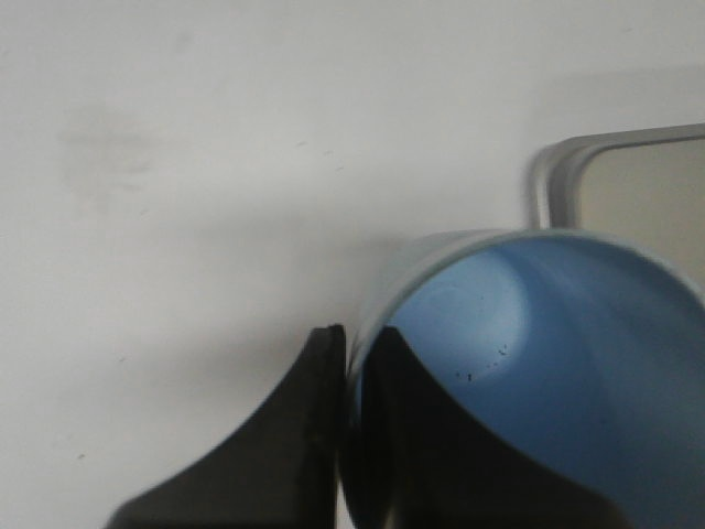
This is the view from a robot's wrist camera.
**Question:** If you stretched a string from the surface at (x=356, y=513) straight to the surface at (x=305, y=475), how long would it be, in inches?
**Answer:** 1.6 inches

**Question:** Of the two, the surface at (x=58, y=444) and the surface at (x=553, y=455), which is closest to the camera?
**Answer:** The surface at (x=553, y=455)

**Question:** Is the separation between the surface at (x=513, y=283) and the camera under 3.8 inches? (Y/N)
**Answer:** N

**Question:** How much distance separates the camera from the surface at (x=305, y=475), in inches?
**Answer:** 2.6 inches

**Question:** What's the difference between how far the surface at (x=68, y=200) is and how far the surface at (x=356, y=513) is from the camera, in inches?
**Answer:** 5.2 inches

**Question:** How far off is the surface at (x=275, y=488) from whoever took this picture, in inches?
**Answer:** 2.4 inches

